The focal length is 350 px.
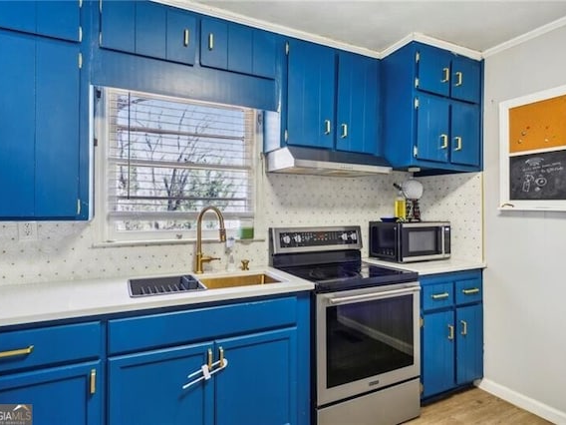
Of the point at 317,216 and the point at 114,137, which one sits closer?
the point at 114,137

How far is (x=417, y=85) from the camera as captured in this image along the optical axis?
7.66ft

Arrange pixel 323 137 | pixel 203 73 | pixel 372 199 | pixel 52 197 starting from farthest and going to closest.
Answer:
1. pixel 372 199
2. pixel 323 137
3. pixel 203 73
4. pixel 52 197

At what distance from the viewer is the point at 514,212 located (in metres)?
2.33

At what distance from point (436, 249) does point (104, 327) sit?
2.24 metres

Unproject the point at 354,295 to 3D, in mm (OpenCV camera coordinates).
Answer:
(398, 463, 1933)

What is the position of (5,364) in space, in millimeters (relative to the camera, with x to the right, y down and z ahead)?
(-1011, 554, 1287)

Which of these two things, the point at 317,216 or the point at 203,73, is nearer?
the point at 203,73

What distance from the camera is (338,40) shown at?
2.39 meters

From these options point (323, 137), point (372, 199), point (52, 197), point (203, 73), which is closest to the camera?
point (52, 197)

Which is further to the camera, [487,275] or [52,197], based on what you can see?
[487,275]

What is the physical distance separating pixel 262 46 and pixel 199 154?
772mm

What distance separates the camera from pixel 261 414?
5.66ft

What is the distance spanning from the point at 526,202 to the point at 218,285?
204cm

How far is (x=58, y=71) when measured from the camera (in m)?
1.61

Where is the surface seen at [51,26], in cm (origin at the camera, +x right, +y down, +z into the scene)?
(-105, -84, 160)

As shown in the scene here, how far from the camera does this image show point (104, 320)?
56.5 inches

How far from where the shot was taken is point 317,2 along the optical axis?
1.94 m

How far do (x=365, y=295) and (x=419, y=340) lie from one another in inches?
21.7

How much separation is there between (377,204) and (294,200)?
30.2 inches

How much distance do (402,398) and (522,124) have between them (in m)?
1.91

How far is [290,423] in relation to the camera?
1.80m

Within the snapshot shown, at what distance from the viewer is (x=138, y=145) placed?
2.10 meters
